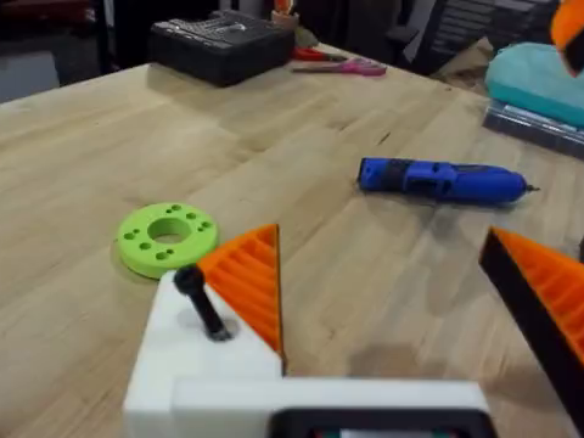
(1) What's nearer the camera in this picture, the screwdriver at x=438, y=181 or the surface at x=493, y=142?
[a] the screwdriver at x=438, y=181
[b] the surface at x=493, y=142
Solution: a
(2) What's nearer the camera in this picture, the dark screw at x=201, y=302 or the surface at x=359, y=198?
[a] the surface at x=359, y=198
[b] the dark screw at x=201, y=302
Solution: b
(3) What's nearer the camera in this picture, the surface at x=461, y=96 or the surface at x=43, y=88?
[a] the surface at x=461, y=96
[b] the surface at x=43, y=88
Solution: a
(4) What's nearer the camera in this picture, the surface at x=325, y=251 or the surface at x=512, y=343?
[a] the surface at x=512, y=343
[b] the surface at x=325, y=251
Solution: a
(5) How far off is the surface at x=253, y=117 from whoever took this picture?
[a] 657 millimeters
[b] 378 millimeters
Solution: a
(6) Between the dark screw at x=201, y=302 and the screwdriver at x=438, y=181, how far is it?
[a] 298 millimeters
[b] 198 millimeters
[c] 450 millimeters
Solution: c
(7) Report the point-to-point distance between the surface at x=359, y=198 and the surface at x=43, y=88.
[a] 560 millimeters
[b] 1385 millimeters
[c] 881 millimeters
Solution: b
